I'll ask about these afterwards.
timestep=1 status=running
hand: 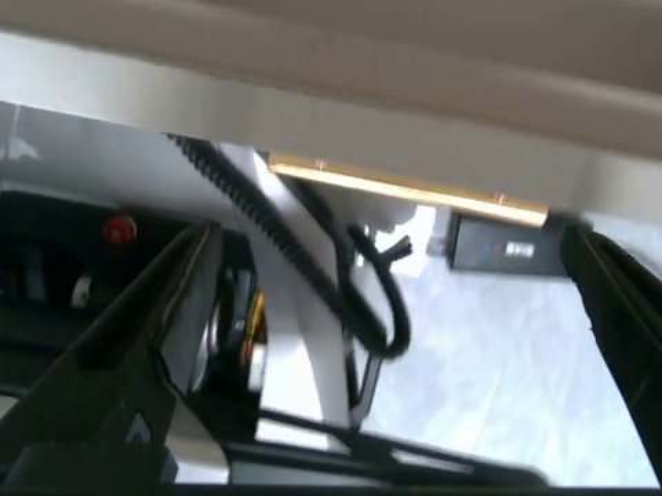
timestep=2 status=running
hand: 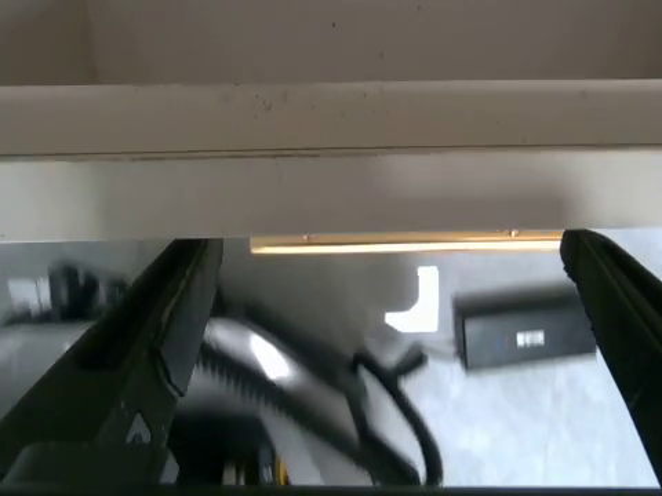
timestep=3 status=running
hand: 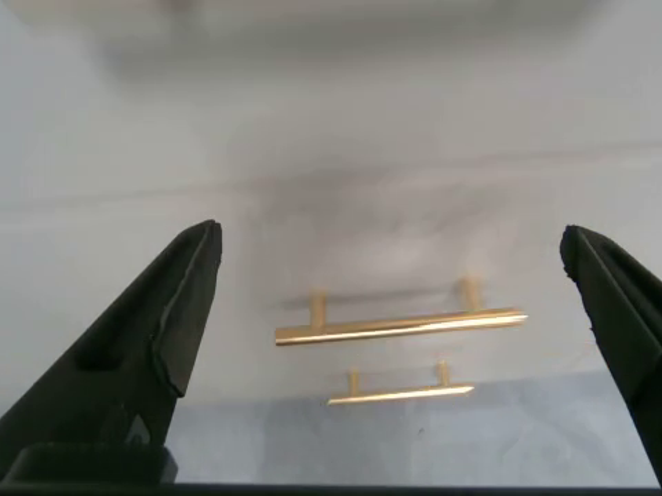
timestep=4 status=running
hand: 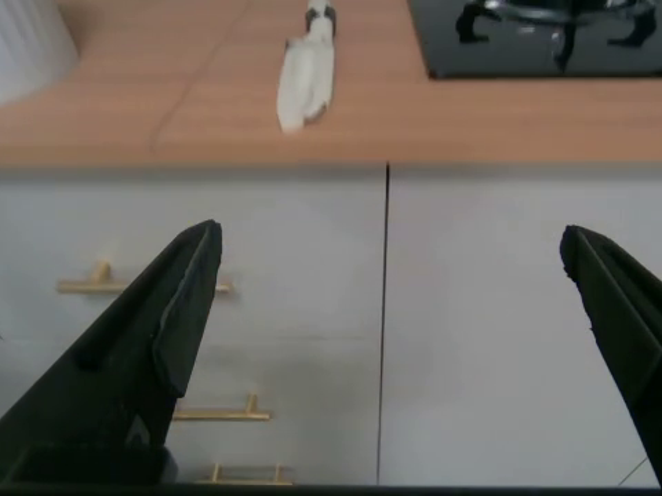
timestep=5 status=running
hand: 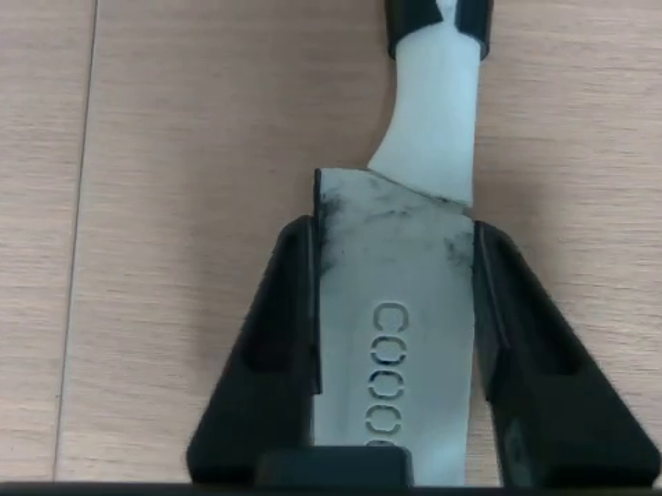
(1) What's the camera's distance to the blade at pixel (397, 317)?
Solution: Approx. 11.9 centimeters
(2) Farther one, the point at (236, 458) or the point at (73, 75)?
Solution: The point at (73, 75)
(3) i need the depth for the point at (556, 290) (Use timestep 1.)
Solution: Approx. 71.7 centimeters
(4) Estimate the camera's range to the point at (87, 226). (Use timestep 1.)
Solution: Approx. 48.5 centimeters
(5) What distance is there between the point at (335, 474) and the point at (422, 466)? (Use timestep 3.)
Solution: Approx. 12.1 centimeters
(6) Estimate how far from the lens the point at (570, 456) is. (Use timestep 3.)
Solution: Approx. 58.0 centimeters
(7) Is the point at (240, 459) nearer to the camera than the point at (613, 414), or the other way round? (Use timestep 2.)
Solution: The point at (240, 459)
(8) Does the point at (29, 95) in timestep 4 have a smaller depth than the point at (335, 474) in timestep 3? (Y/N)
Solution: Y
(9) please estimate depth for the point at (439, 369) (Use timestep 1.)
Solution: Approx. 80.3 centimeters
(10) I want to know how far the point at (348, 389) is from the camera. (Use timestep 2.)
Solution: Approx. 49.8 centimeters
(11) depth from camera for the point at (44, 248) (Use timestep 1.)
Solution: Approx. 49.5 centimeters
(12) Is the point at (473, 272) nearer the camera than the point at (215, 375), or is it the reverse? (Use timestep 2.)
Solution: The point at (215, 375)
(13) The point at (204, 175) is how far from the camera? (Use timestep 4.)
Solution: Approx. 31.5 centimeters
